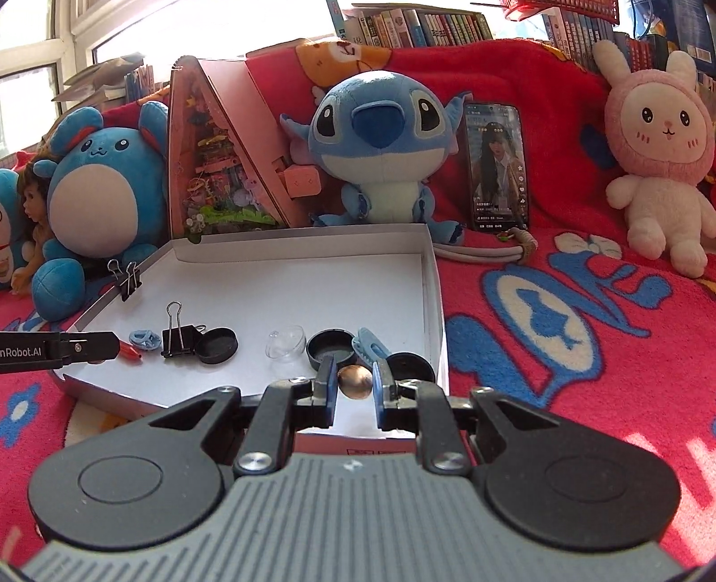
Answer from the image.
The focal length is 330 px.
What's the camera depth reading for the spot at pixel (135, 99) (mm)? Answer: 382 mm
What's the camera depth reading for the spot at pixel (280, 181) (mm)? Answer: 355 mm
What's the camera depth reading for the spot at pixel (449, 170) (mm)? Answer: 375 mm
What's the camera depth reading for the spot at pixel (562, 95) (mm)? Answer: 317 mm
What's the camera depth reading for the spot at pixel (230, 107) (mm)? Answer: 296 mm
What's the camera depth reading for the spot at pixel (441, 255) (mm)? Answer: 320 mm
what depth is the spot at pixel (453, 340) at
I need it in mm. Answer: 227 mm
